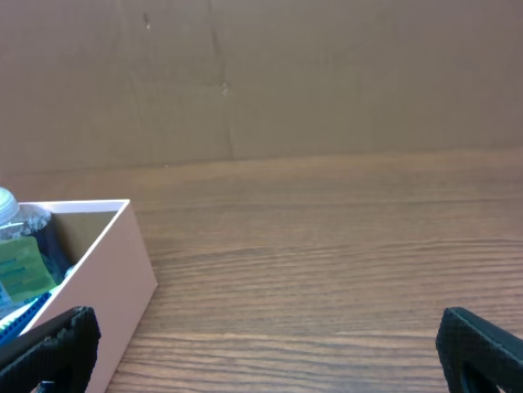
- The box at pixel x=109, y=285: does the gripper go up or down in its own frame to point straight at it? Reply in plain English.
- Go down.
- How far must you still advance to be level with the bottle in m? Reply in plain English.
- 0.181 metres or so.
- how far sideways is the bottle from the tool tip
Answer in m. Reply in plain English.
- Close to 0.220 metres left.
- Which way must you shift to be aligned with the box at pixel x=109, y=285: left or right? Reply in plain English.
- Easy: left.
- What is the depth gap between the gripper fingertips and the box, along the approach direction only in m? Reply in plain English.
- Roughly 0.156 metres.
